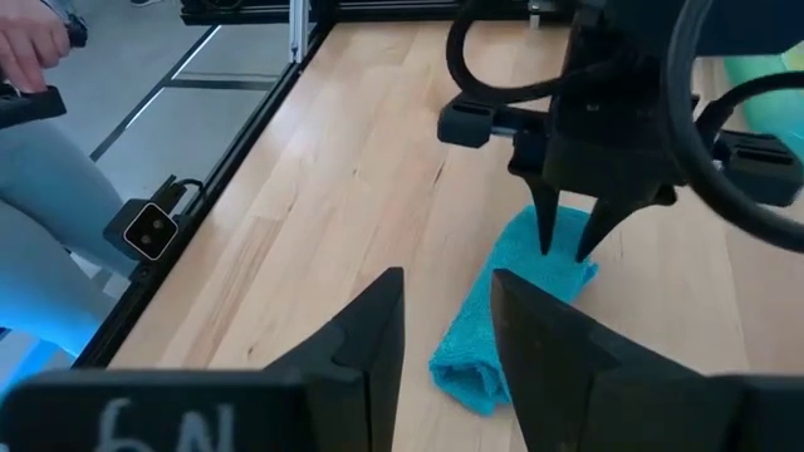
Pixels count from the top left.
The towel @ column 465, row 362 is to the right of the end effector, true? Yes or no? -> yes
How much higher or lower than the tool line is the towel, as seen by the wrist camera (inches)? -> down 4.9
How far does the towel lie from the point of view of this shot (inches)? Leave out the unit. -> 10.7
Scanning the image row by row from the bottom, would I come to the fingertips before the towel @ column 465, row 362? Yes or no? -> no
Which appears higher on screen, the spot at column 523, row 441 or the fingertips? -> the fingertips
